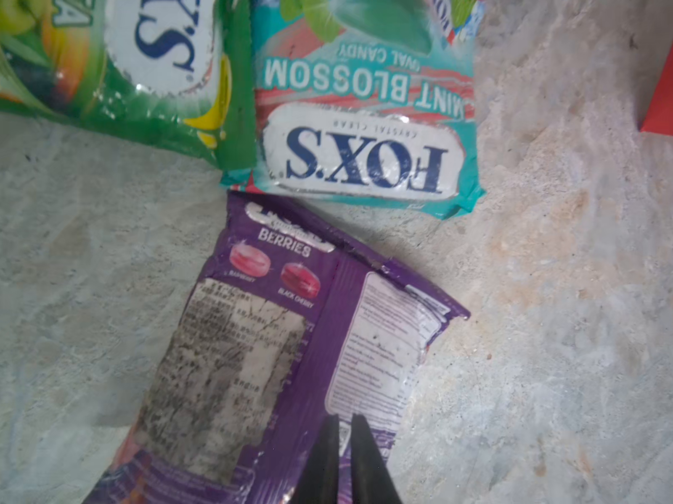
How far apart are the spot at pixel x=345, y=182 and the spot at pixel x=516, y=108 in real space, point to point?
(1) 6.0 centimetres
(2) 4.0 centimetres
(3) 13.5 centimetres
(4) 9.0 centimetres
3
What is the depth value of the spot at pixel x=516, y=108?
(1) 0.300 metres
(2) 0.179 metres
2
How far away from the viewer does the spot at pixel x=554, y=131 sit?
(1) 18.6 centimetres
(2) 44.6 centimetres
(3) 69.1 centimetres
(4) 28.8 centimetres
1
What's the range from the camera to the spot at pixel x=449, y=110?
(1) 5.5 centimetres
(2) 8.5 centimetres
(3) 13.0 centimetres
3
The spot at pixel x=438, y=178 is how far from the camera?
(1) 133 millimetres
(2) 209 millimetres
1
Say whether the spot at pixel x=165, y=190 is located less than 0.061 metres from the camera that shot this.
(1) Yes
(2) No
2
